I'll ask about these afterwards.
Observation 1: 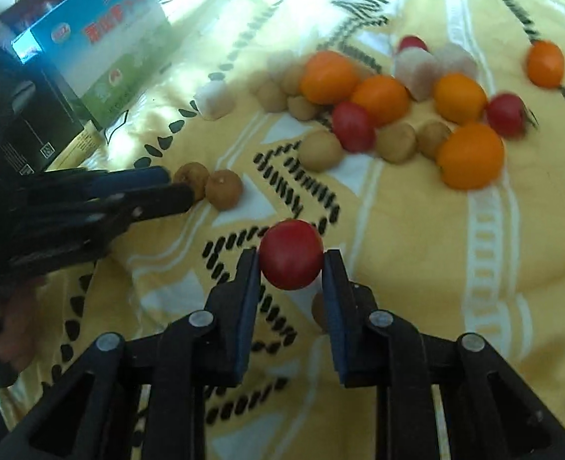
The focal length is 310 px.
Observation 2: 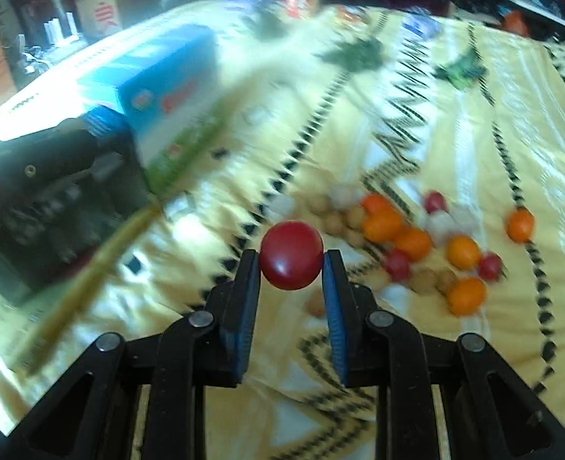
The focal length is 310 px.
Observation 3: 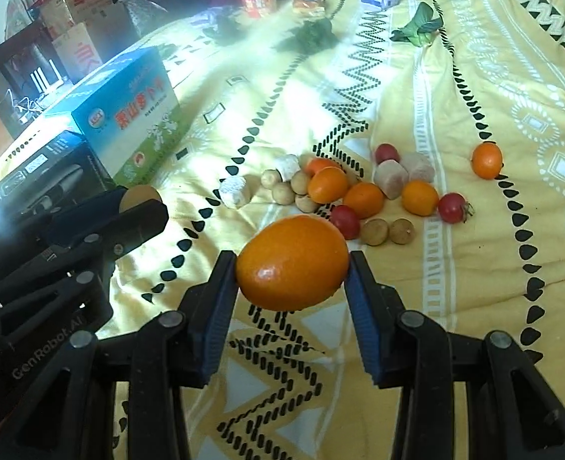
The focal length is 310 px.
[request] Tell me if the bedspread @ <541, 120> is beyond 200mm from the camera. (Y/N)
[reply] Y.
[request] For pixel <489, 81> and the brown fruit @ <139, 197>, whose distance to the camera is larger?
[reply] Pixel <489, 81>.
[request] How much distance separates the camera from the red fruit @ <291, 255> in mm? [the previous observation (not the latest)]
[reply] About 114mm.
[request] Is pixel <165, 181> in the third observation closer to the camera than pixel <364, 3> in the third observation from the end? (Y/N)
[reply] N.
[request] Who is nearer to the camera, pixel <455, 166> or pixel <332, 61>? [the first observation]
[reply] Pixel <455, 166>.
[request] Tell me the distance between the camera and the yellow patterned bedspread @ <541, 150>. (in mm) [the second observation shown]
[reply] About 370mm.
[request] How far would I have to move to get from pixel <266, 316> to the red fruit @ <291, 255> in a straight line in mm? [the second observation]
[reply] About 158mm.
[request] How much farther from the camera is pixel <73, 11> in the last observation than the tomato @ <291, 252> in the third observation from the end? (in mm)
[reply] 971mm.
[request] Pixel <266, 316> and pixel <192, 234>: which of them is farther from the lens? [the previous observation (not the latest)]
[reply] Pixel <192, 234>.
